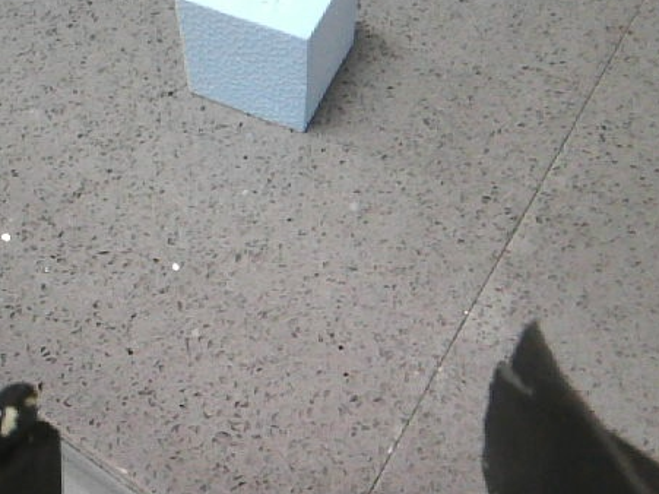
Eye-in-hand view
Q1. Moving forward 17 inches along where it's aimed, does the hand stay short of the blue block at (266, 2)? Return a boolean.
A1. False

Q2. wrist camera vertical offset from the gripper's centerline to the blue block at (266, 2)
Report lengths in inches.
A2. up: 2.2

